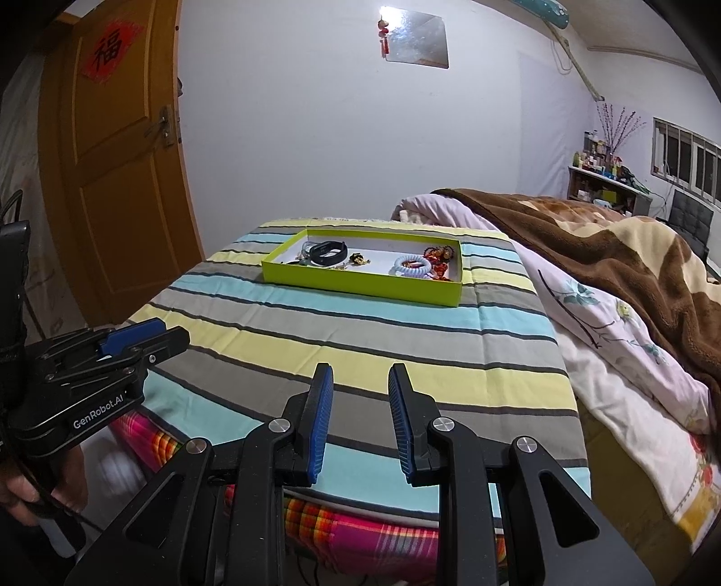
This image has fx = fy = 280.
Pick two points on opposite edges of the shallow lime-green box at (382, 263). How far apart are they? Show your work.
Actual size ≈ 29.3 cm
Endpoints: (273, 249), (462, 274)
Size in pixels = √((462 − 273)² + (274 − 249)²) = 191 px
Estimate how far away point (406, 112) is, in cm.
125.5
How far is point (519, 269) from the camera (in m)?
0.402
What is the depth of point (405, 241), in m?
0.459
